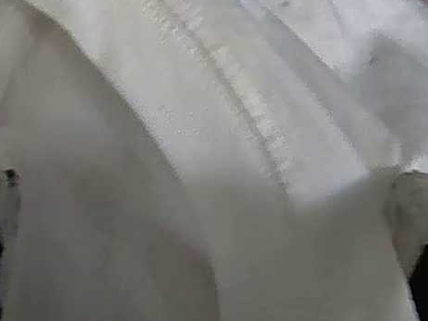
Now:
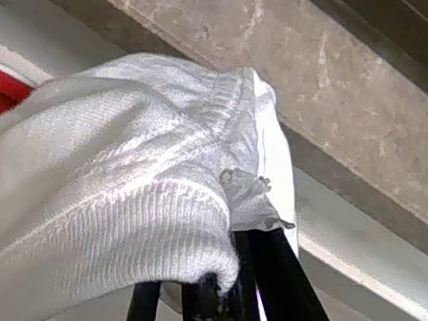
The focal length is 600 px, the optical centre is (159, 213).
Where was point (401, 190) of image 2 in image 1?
out of view
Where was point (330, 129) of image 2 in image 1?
out of view
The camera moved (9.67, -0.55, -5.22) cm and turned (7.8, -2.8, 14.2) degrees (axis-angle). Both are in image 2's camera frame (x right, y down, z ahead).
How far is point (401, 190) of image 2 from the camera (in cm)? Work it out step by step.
Same point in image 1: out of view, so can't triangulate
Estimated depth ≈ 44.1 cm
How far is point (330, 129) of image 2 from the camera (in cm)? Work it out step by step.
Same point in image 1: out of view, so can't triangulate
Estimated depth ≈ 41.8 cm
